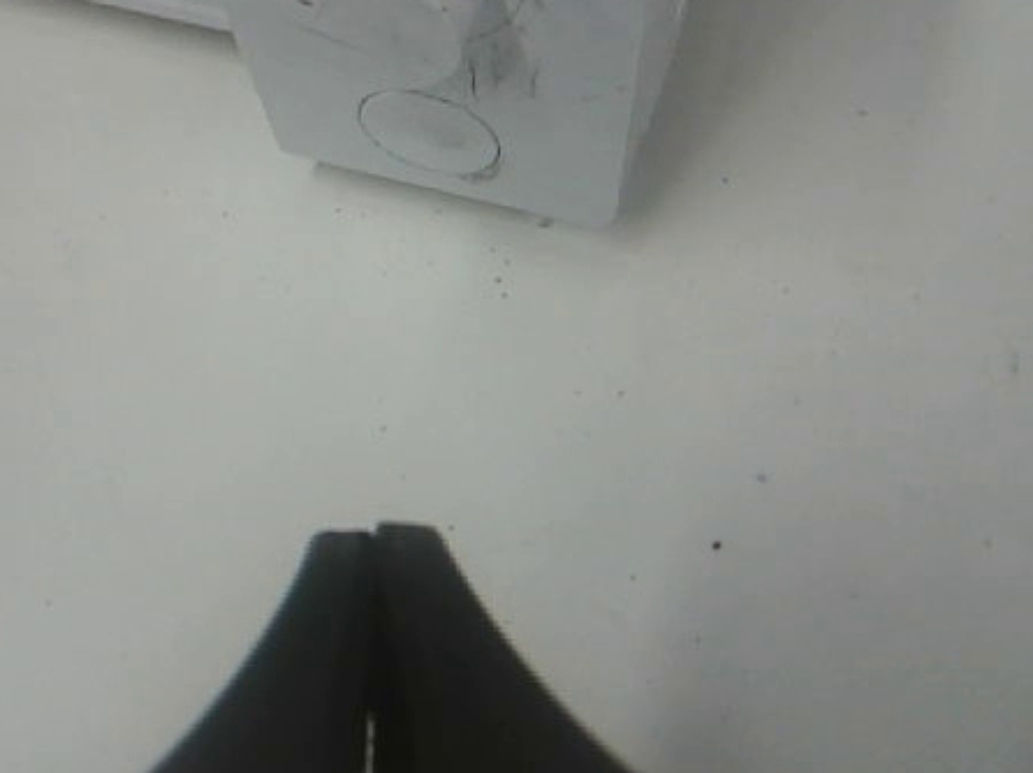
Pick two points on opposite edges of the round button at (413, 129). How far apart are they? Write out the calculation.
Real span: about 3.4 cm
Edge pixels: (360, 116), (495, 150)
Span in the image = sqrt((495 - 360)^2 + (150 - 116)^2) = 139 px
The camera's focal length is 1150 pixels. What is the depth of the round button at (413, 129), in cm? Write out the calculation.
Distance from the camera = focal length * real span / span in the image = 1150 * 3.4 / 139 = 28.1 cm
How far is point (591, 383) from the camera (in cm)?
30.0
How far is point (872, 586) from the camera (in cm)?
27.3
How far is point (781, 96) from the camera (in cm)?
32.4
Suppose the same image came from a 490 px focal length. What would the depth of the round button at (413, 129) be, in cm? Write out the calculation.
Distance from the camera = focal length * real span / span in the image = 490 * 3.4 / 139 = 12.0 cm
